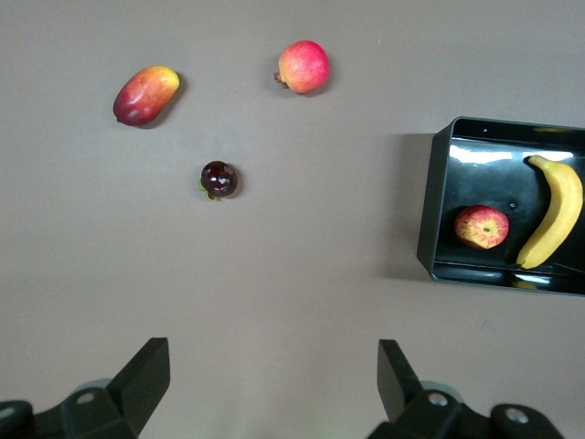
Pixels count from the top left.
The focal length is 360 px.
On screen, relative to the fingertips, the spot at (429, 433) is lower.
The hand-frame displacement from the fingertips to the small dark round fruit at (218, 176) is 11.6 centimeters to the left, 10.2 centimeters up and 42.0 centimeters forward.
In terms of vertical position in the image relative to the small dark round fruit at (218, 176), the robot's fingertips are further down.
